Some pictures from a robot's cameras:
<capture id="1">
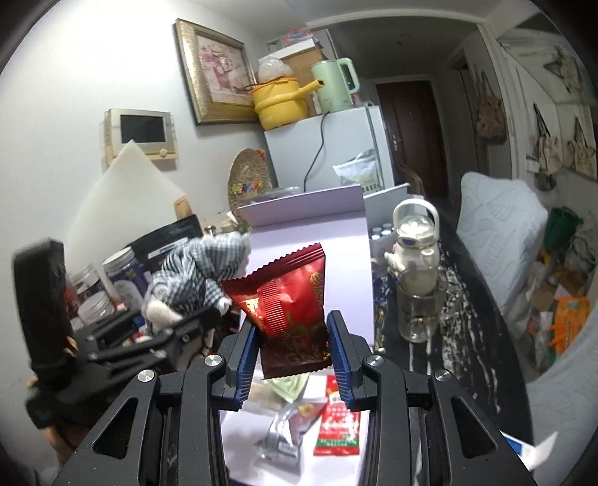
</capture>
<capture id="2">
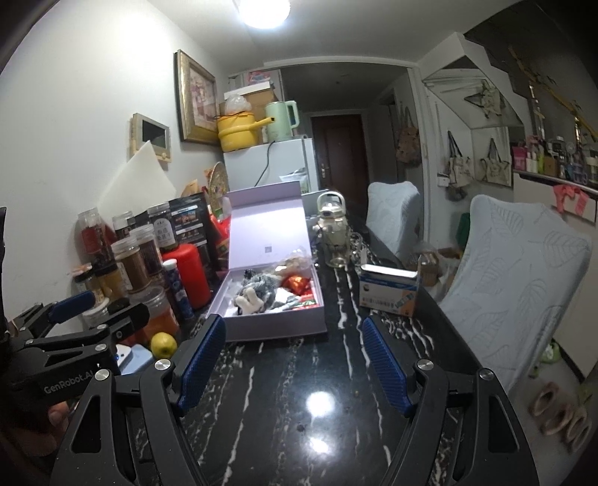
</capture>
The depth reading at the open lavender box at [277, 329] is 402 mm.
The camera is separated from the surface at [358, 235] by 902 mm.
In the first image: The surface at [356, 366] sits 73 mm from the camera.
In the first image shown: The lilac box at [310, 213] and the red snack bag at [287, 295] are 314 mm apart.
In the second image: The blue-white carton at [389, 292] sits 412 mm from the camera.
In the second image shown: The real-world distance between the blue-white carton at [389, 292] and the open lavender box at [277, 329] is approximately 222 mm.
